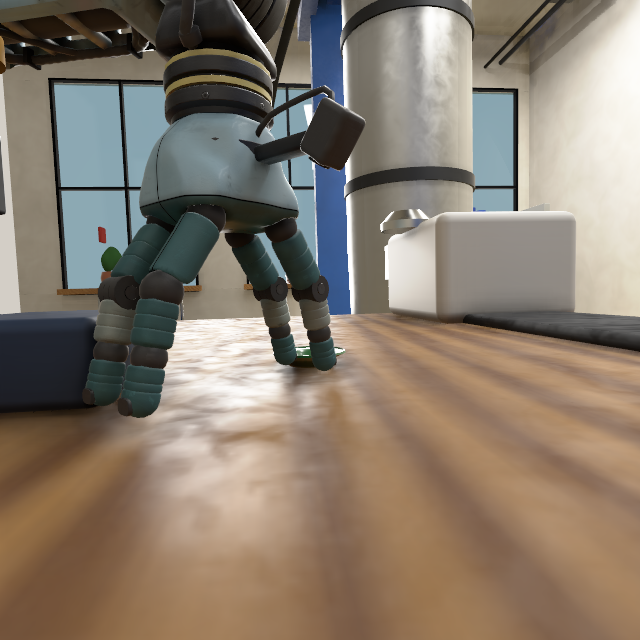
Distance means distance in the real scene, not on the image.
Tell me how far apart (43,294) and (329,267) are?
455.3cm

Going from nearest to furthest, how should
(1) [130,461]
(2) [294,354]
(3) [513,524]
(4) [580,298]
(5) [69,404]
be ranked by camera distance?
1. (3) [513,524]
2. (1) [130,461]
3. (5) [69,404]
4. (2) [294,354]
5. (4) [580,298]

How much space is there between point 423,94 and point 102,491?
72.95 inches

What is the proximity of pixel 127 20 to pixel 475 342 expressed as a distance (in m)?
0.401

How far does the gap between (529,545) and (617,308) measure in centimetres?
621.4

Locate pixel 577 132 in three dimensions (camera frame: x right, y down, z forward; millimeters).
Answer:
(3437, -2503, 5765)

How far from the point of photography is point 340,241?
408.4 centimetres

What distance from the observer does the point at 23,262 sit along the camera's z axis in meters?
6.119

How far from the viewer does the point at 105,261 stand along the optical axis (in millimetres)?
5790

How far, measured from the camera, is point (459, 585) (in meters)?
0.087

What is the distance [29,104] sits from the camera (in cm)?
599.7

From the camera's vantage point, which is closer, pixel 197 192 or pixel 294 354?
pixel 197 192

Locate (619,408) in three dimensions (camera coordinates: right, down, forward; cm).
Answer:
(14.3, 4.2, 20.6)

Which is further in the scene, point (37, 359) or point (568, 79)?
point (568, 79)

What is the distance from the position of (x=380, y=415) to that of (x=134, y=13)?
0.255 m

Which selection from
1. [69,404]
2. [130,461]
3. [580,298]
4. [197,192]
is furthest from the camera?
[580,298]

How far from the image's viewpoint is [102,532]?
11.1cm

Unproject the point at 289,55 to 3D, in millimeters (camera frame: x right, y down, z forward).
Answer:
(-448, -3883, 6340)

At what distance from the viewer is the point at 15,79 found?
5.957 m

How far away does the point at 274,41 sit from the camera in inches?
248.19

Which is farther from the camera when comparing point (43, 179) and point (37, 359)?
point (43, 179)

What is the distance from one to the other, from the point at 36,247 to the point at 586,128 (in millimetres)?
7635

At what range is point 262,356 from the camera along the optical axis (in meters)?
0.407
